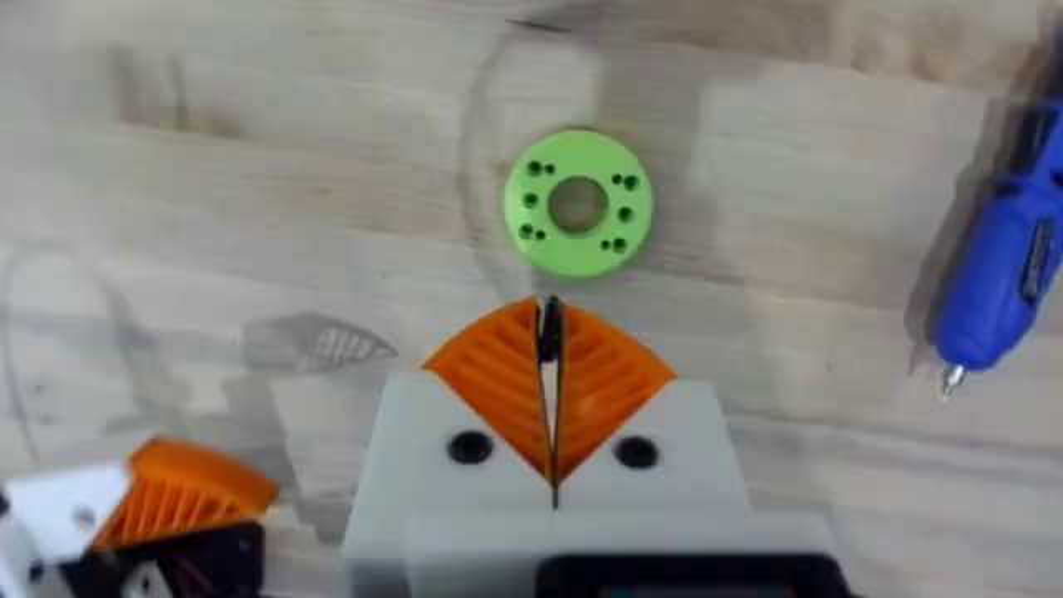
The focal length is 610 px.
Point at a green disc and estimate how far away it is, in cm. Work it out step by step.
Location: (578, 203)
Edges: (504, 203), (651, 203)
Size in pixels = 651 - 504 = 147 px
Real size: about 8.8 cm
Depth = focal length * real size / size in pixels = 610 * 8.8 / 147 = 36.5 cm
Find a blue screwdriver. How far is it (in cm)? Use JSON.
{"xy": [1005, 249], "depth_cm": 34.3}
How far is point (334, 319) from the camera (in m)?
0.411
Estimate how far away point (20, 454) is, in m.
0.450
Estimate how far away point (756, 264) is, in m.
0.390
